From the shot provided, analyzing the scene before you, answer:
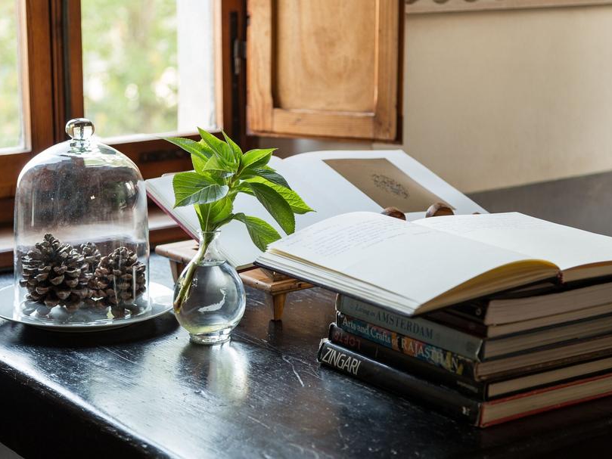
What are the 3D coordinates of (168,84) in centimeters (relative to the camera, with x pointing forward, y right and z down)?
(244, -38, -40)

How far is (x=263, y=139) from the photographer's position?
2099 millimetres

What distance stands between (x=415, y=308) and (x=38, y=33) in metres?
1.21

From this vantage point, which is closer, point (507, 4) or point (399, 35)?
point (399, 35)

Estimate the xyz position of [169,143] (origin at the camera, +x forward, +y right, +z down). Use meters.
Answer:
(1.93, -0.30, -0.19)

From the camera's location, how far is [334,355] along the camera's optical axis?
0.95m

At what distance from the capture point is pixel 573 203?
238cm

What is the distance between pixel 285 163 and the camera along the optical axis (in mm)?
1333

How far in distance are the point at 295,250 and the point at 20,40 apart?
1025 mm

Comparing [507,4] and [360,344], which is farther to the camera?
[507,4]

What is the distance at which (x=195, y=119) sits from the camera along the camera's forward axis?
206 centimetres

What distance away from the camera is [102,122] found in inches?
160

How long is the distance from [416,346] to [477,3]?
1388mm

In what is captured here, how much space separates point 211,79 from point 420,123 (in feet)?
1.63

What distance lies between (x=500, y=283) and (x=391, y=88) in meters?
0.97

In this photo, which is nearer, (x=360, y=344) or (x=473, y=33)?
(x=360, y=344)

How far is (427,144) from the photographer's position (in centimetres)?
205

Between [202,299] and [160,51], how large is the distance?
170 cm

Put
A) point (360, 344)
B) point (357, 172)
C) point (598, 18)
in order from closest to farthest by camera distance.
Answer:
point (360, 344) → point (357, 172) → point (598, 18)

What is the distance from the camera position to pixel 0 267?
1.44 m

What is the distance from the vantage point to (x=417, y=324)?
2.82 ft

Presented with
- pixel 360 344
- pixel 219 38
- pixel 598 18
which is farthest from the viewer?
pixel 598 18

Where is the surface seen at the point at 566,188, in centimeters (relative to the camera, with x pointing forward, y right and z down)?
(238, 71, -11)
